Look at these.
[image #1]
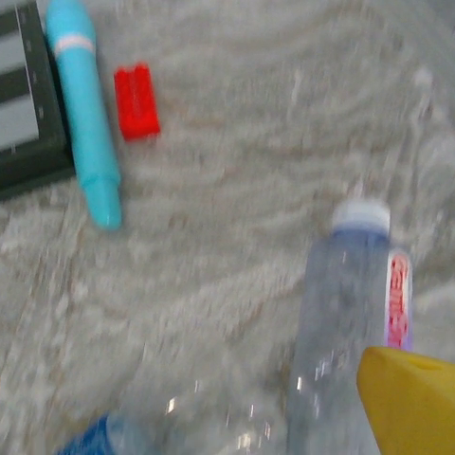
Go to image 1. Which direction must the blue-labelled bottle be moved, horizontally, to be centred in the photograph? Left.
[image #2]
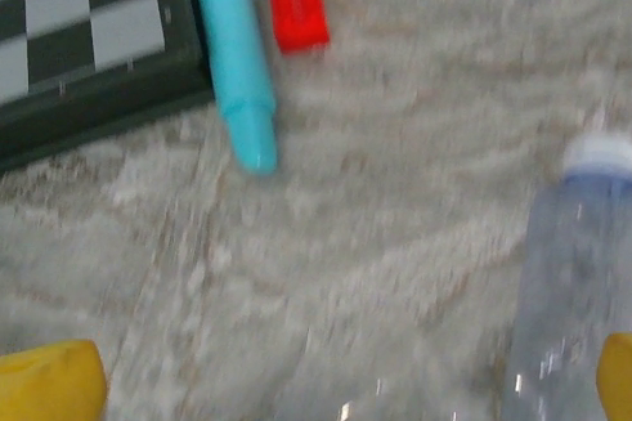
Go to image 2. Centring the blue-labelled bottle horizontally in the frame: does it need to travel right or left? Left.
